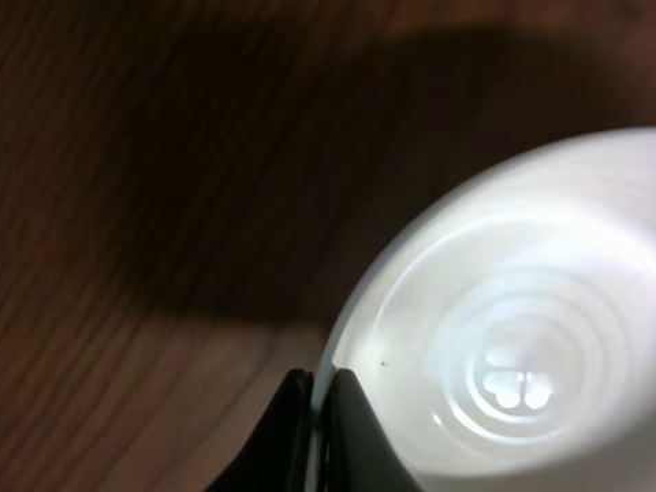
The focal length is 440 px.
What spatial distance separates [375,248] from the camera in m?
0.120

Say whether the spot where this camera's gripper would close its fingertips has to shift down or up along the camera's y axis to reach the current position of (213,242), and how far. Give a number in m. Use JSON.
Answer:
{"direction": "up", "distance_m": 0.035}

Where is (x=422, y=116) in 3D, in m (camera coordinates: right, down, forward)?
(0.024, -0.033, 0.114)

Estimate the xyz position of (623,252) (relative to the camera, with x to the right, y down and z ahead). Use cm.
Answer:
(7.4, 0.2, 11.3)

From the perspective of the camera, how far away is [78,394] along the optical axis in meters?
0.129

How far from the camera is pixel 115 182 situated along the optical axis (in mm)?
118

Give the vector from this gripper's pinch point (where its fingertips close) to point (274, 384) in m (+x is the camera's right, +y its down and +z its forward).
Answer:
(-0.012, 0.005, 0.032)

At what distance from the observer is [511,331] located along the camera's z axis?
0.383 ft

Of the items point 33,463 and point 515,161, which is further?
point 33,463

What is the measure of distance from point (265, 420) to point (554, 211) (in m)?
0.083

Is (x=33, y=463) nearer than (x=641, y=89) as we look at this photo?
No

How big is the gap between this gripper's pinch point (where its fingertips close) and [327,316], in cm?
3.2

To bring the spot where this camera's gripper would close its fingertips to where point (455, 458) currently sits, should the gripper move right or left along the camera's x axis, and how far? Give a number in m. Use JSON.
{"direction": "right", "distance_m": 0.038}

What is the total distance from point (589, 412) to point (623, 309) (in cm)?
3.0

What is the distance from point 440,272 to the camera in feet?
0.369

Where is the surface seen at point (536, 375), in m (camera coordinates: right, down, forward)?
(0.056, 0.035, 0.120)

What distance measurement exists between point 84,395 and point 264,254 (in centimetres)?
7.0

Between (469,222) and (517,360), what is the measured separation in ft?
0.133

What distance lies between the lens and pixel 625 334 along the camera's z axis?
0.120 meters

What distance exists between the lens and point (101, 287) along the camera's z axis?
123mm

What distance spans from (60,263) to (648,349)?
163mm

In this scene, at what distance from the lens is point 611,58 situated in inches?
4.37

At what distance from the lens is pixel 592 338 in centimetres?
11.9

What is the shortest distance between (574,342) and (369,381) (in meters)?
0.055
